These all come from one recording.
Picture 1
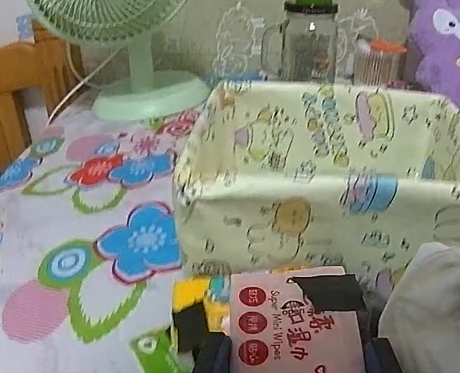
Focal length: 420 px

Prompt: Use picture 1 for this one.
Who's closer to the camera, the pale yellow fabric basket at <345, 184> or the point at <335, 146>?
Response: The pale yellow fabric basket at <345, 184>

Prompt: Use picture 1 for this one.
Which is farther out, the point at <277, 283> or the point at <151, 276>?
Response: The point at <151, 276>

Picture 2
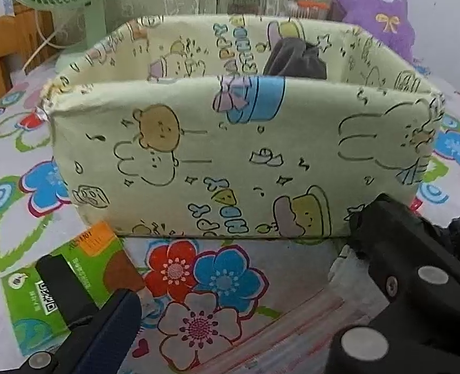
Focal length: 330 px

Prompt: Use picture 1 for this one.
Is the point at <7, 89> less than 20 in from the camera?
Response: No

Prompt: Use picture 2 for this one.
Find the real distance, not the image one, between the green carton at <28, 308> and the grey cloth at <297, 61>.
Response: 8.7 in

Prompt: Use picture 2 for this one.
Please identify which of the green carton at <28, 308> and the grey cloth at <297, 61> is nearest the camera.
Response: The green carton

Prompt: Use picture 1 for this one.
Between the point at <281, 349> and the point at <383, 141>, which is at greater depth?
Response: The point at <383, 141>

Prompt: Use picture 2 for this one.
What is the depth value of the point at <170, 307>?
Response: 6.3 in

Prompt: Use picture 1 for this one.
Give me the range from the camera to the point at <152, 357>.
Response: 8.3 in

